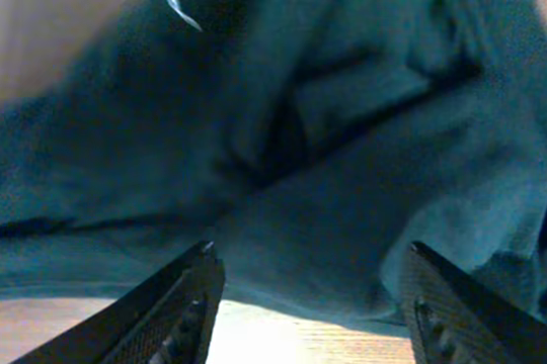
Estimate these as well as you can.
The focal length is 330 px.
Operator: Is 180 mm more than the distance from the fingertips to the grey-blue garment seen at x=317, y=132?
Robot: Yep
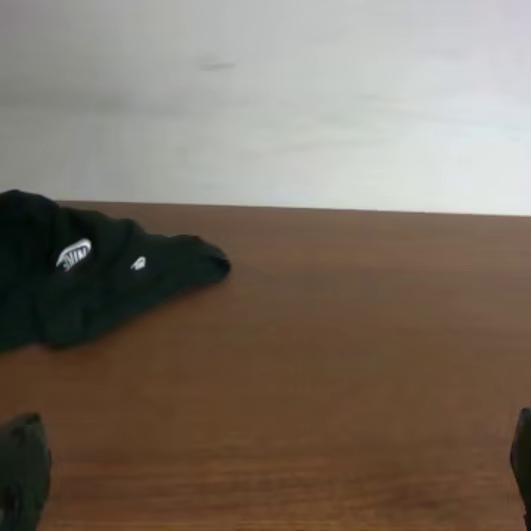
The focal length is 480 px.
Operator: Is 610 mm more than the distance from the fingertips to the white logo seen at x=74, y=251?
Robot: Yep
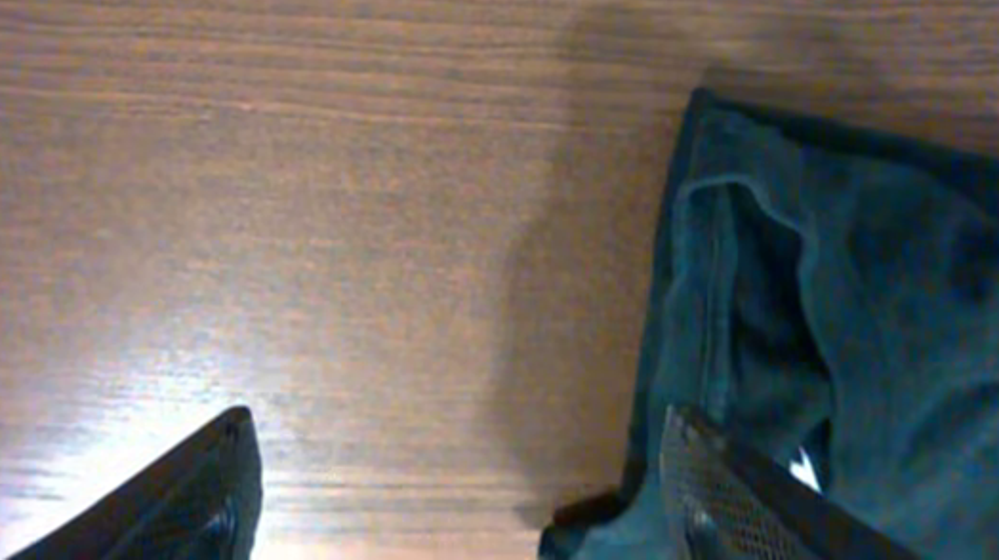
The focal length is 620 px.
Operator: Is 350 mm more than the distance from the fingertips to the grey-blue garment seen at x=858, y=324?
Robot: Yep
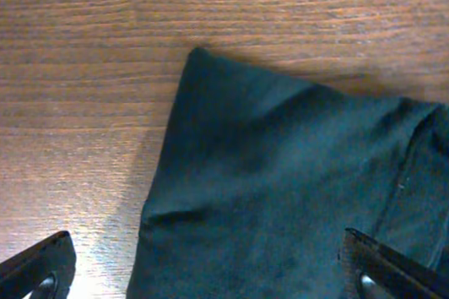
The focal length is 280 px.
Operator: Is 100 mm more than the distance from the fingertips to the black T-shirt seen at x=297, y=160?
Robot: Yep
